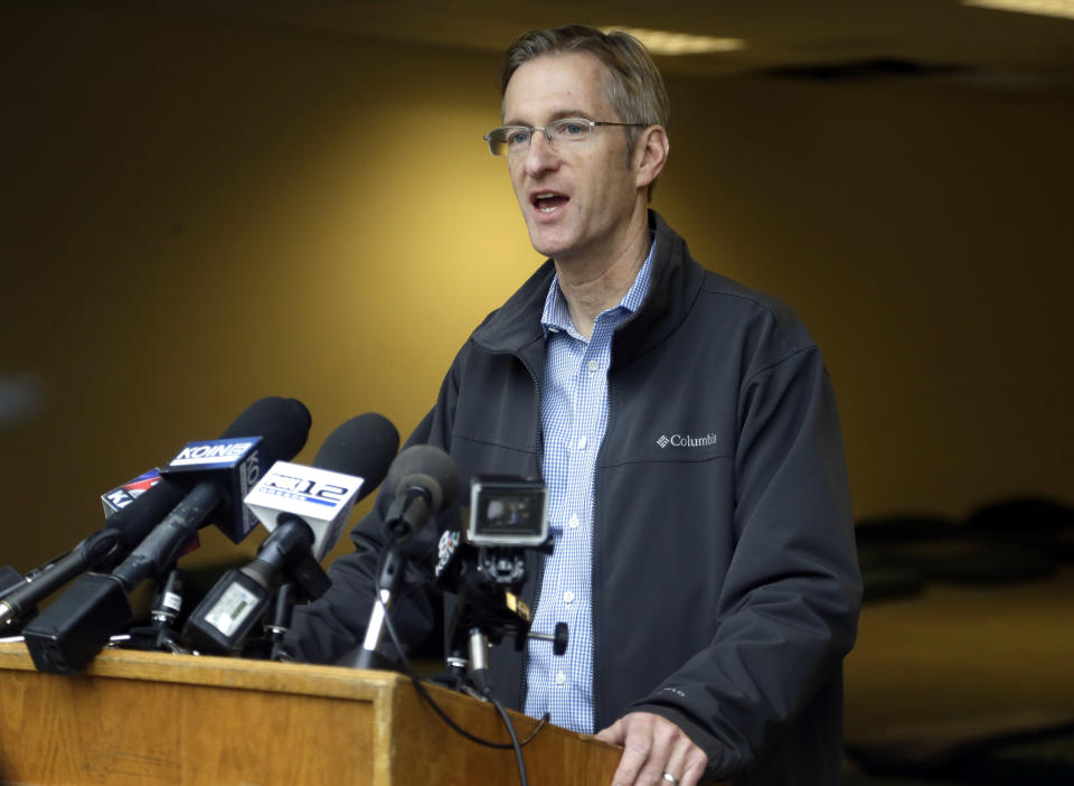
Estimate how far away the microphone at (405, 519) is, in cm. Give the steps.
Edges: (436, 447), (347, 665)
Actual size across the view ≈ 15.8 cm
Size in pixels = sqrt((436 - 347)^2 + (665 - 447)^2) = 235 px
Focal length ≈ 6070 px
Distance from the camera = focal length * actual size / size in pixels = 6070 * 15.8 / 235 = 408.1 cm
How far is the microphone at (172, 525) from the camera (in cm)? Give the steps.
Edges: (37, 669), (304, 403)
Actual size across the view ≈ 26.0 cm
Size in pixels = sqrt((304 - 37)^2 + (669 - 403)^2) = 377 px
Distance from the camera = focal length * actual size / size in pixels = 6070 * 26.0 / 377 = 418.6 cm
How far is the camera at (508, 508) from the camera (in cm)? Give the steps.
Edges: (468, 512), (548, 512)
Actual size across the view ≈ 5.4 cm
Size in pixels = 548 - 468 = 80 px
Distance from the camera = focal length * actual size / size in pixels = 6070 * 5.4 / 80 = 409.7 cm
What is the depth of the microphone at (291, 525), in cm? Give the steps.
Edges: (357, 415), (233, 655)
Actual size across the view ≈ 18.5 cm
Size in pixels = sqrt((357 - 233)^2 + (655 - 415)^2) = 270 px
Distance from the camera = focal length * actual size / size in pixels = 6070 * 18.5 / 270 = 415.9 cm
